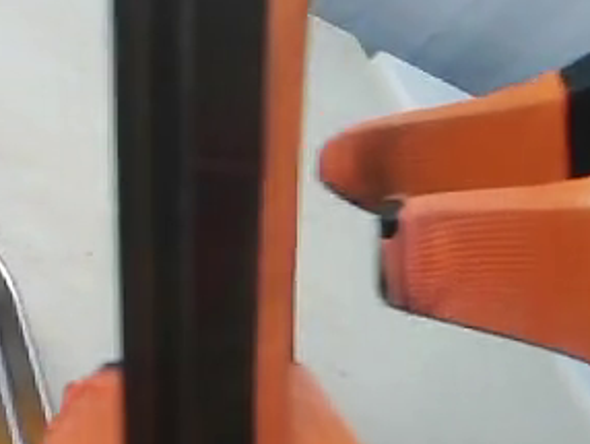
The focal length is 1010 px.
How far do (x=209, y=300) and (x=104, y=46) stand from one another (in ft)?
1.944

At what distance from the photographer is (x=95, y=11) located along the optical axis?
666 mm

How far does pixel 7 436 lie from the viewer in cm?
33.6

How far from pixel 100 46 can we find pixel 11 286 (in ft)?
1.047

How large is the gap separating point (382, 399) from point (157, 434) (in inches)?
21.21

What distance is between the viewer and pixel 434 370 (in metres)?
0.685

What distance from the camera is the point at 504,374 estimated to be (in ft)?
2.526

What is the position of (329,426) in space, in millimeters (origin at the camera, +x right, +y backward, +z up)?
(3, -100, -20)

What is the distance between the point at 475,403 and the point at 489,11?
503 millimetres

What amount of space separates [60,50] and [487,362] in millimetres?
381

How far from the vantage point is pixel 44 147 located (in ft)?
1.728

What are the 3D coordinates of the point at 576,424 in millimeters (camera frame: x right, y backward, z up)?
(212, -816, -153)

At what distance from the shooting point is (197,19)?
0.071 meters

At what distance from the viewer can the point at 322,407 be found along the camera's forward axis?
105 mm

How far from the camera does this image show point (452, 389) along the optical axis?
68.9 cm

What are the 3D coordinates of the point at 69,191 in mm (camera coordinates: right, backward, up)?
(-117, -520, 16)

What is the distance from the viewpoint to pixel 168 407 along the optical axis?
0.257 feet
